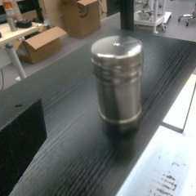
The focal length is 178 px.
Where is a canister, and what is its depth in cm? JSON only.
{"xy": [118, 84], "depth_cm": 13.3}
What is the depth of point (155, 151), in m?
0.40
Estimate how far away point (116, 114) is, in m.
0.15
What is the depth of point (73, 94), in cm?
22.1
